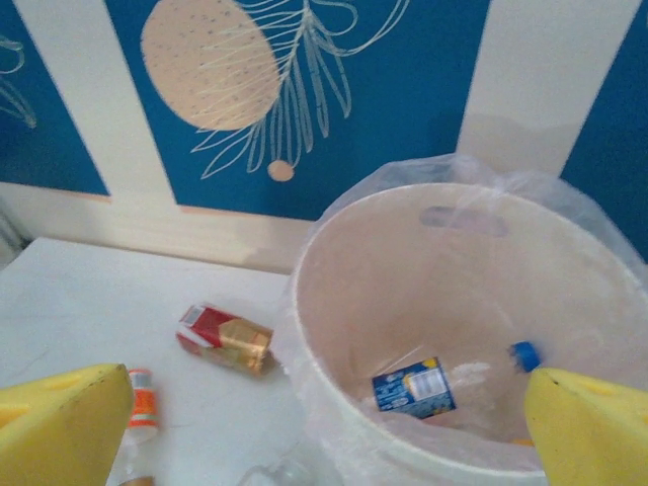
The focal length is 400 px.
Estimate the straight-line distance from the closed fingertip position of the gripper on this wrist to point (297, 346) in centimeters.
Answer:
18.2

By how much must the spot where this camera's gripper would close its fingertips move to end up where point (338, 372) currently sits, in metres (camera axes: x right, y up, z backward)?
(0.018, -0.119, -0.375)

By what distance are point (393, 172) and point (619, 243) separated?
0.194m

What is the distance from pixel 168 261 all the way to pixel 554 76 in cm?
65.4

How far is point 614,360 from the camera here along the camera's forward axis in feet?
0.983

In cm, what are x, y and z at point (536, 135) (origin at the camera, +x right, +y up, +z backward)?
(24.1, 12.2, -44.5)

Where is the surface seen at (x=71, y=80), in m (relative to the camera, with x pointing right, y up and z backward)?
(-0.338, 0.219, -0.531)

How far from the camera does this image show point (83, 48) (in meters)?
0.494

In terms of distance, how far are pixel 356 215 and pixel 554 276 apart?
193 mm

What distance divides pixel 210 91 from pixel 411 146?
0.261 meters

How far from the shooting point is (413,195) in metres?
0.391

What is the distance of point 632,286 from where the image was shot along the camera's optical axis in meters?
0.295

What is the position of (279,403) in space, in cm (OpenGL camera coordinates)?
(-5.7, -21.9, -54.0)

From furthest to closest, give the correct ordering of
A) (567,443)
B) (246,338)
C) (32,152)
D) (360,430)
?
(32,152), (246,338), (360,430), (567,443)

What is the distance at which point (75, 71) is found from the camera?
0.520 m

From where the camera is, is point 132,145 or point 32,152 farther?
point 32,152

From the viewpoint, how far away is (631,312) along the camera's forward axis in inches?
11.45

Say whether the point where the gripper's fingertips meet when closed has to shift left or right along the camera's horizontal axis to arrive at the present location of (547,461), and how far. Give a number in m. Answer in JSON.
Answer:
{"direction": "right", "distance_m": 0.048}

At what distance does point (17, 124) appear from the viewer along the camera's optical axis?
23.87 inches

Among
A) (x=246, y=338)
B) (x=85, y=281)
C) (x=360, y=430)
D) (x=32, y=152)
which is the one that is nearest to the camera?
(x=360, y=430)

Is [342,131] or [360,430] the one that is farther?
[342,131]

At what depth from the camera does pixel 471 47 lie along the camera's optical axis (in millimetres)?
398

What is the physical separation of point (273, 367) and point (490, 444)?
0.390 metres

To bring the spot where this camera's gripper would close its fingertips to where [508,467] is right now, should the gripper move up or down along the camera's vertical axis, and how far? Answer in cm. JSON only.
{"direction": "down", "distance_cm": 8.6}

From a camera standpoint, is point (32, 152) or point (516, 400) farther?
point (32, 152)

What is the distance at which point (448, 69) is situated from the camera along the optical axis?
41.8 centimetres

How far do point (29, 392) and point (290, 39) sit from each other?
0.437m
